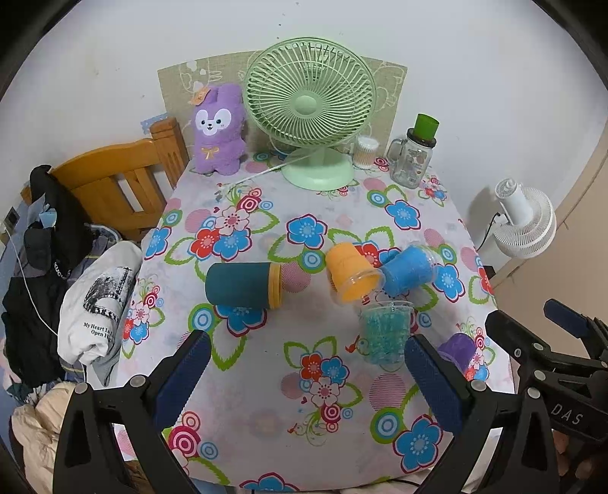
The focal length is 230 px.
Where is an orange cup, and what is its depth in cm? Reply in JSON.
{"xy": [355, 276], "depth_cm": 30.5}
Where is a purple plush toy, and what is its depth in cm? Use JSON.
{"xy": [218, 117], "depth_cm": 41.8}
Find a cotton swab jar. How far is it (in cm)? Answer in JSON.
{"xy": [366, 146], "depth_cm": 50.1}
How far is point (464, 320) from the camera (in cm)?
34.7
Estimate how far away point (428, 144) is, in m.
0.417
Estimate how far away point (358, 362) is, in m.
0.311
